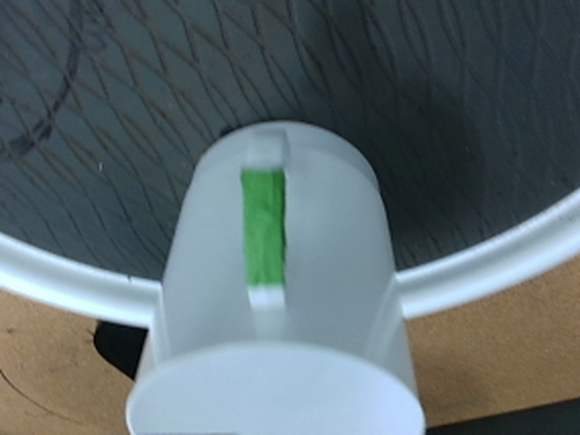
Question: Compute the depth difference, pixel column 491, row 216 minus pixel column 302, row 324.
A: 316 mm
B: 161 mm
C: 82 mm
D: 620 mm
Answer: C

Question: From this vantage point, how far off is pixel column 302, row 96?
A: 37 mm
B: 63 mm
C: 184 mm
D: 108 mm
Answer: C

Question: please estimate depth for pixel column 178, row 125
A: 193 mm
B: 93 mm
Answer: A

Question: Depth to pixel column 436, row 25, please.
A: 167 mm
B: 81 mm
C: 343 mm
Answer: A

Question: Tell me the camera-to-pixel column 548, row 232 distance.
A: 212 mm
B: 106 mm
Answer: A

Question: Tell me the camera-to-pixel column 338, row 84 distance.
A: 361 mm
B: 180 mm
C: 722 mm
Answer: B

